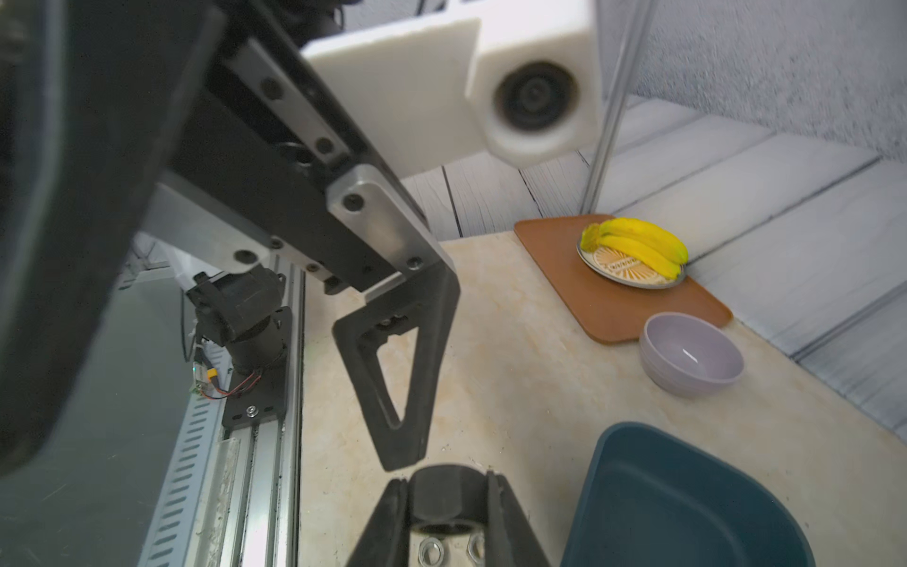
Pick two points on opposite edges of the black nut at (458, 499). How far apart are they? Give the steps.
Physical span: about 1.9 cm
Edge pixels: (409, 499), (486, 499)
Span in the image = 486 - 409 = 77 px
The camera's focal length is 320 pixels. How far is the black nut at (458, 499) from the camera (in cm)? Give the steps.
Depth = focal length * physical span / span in the image = 320 * 1.9 / 77 = 7.9 cm
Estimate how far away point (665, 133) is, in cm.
63.0
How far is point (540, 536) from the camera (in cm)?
30.5
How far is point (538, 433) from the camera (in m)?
0.378
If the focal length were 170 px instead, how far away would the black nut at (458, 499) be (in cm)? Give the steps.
Depth = focal length * physical span / span in the image = 170 * 1.9 / 77 = 4.2 cm
